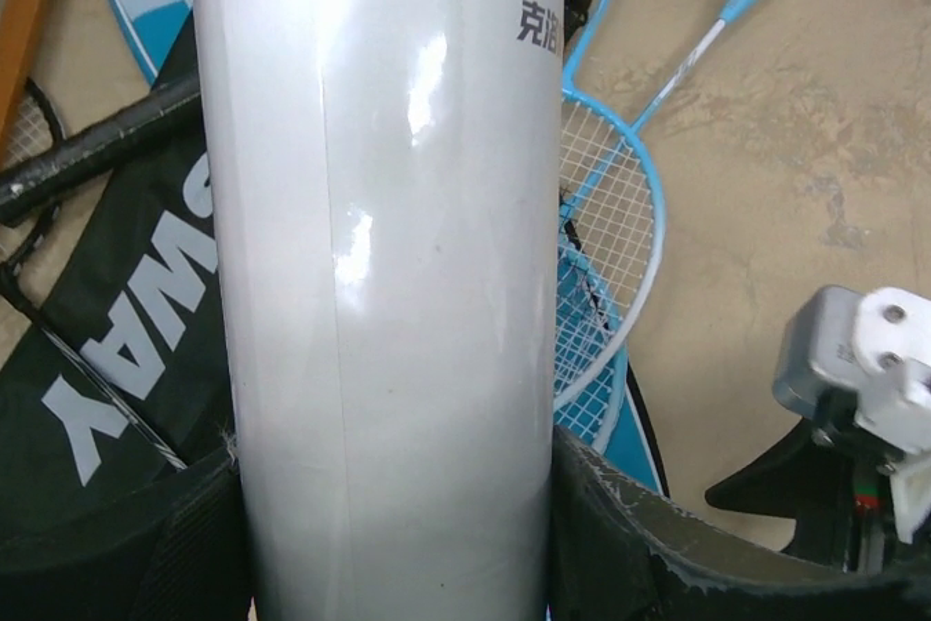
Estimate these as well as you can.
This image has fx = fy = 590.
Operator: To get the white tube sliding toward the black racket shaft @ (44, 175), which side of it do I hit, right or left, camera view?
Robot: right
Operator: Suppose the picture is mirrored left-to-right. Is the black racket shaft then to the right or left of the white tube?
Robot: right
